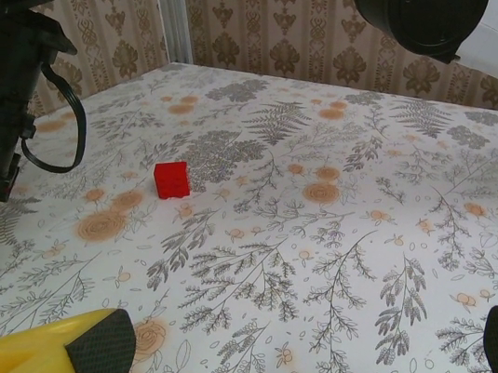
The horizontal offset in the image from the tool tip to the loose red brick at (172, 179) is 13 centimeters to the left.
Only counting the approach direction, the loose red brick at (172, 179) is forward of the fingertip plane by 27 centimeters.
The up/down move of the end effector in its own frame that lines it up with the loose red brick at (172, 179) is 8 centimeters down.
